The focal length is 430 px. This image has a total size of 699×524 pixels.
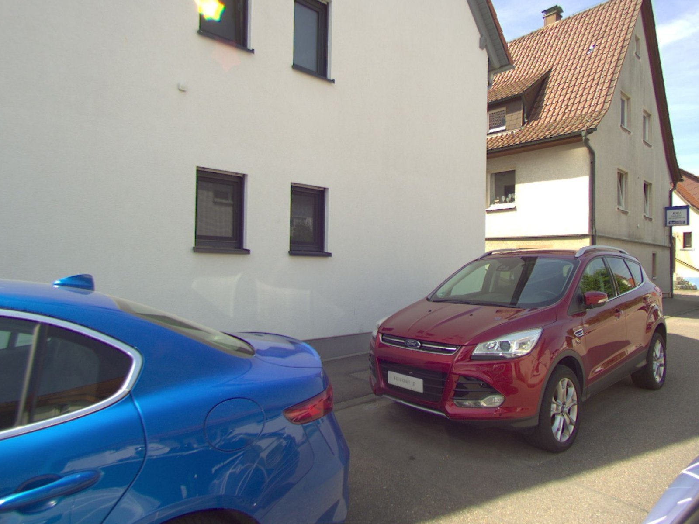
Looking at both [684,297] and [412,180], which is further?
[684,297]

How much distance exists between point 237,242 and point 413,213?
344 centimetres

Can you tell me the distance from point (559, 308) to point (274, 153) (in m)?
4.02

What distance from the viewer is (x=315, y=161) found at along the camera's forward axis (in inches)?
252

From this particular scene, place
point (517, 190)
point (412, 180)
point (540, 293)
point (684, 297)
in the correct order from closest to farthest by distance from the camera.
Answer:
point (540, 293), point (412, 180), point (517, 190), point (684, 297)

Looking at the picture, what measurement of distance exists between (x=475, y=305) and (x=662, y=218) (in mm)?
17687

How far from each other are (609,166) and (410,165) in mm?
9426

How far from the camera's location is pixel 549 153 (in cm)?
1372

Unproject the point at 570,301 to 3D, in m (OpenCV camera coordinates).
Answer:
(1.96, 0.34, 3.88)

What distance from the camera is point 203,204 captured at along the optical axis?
541cm

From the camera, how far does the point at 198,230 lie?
538cm

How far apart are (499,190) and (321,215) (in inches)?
552

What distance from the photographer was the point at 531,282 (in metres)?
6.23

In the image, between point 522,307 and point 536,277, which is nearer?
point 522,307

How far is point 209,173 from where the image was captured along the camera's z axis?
5448mm

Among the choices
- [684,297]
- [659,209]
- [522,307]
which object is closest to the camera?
[522,307]

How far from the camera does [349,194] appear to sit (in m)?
6.80

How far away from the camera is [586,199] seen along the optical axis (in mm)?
12922

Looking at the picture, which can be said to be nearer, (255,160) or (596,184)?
(255,160)

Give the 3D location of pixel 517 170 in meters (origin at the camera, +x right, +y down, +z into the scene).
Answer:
(5.62, -2.94, 14.52)

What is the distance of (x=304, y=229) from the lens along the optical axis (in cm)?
644

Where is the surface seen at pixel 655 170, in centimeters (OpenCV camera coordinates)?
(1194, -343, 1697)

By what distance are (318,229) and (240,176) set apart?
145 centimetres
